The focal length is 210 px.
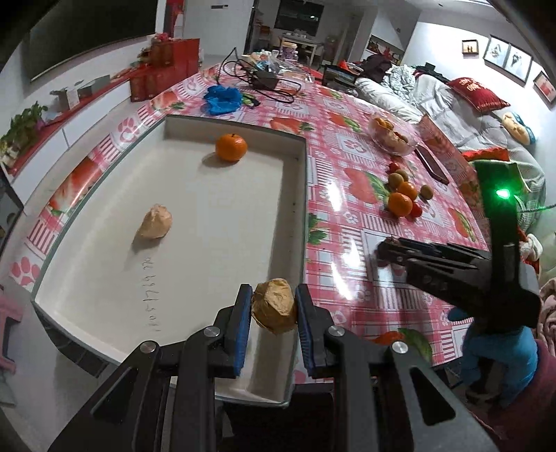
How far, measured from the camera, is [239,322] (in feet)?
0.273

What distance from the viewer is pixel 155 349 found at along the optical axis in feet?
0.205

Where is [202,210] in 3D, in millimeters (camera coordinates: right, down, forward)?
(-67, -25, 197)

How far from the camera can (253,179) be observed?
23.6 centimetres

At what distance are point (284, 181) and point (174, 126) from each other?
180 mm

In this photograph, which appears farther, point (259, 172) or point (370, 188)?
point (370, 188)

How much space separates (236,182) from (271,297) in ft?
0.524

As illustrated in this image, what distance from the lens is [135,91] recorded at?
137.9 cm

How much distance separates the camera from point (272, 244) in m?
0.191

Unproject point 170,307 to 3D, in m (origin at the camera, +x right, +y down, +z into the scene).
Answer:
(-0.076, 0.052, 0.140)

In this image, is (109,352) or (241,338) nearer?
(241,338)

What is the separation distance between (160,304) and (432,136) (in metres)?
0.857

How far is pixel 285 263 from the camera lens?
0.599 feet

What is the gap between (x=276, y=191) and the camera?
0.761ft

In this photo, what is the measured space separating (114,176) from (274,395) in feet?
0.814

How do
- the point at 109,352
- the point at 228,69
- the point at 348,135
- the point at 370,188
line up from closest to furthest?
the point at 109,352 → the point at 370,188 → the point at 348,135 → the point at 228,69

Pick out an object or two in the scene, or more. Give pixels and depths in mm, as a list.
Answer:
- tray (195, 216): 192 mm

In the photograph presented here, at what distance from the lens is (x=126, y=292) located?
136 millimetres
